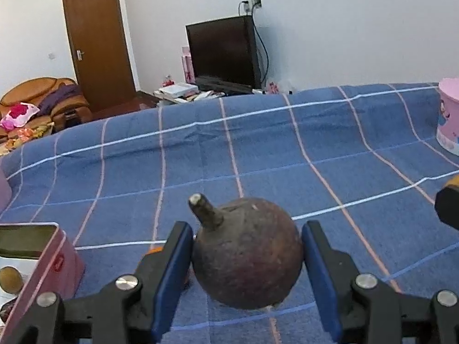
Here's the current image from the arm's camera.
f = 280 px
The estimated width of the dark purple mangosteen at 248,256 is 0.043 meters.
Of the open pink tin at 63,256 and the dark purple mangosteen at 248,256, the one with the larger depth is the open pink tin.
